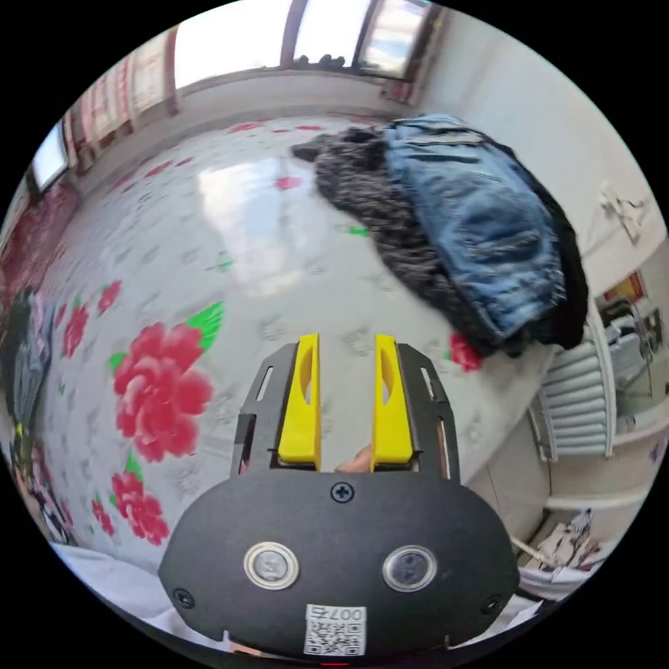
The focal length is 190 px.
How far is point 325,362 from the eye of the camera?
26.9 centimetres
